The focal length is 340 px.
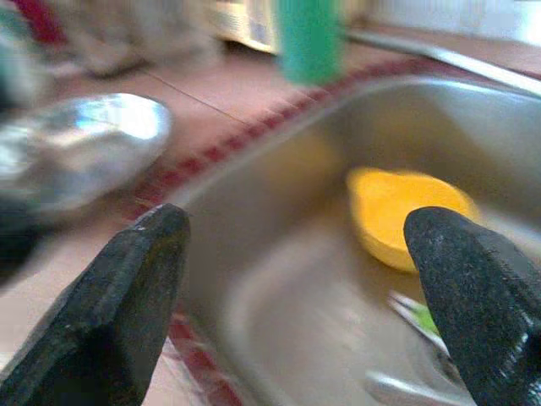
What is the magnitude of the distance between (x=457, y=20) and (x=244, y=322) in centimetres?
38.7

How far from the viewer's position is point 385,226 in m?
0.337

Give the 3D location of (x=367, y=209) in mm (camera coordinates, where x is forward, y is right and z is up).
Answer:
(352, 100, -9)

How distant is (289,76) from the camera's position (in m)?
0.337

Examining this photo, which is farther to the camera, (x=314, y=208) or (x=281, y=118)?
(x=314, y=208)

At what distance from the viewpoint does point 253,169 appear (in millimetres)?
291

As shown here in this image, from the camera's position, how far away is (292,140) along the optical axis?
1.011 ft

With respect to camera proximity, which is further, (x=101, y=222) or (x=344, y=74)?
(x=344, y=74)

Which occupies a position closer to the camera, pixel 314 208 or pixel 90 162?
pixel 90 162

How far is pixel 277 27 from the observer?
1.037 feet

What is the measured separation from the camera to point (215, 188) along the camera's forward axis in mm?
268

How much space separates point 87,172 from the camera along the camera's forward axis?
0.866 ft

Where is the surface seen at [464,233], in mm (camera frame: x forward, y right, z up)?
(76, 44, -8)

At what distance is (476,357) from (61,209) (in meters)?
0.212

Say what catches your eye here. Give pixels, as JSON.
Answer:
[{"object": "yellow bowl", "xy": [405, 212]}]

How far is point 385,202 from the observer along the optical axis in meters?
0.355

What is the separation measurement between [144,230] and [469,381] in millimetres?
79

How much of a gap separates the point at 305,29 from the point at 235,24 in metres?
0.108
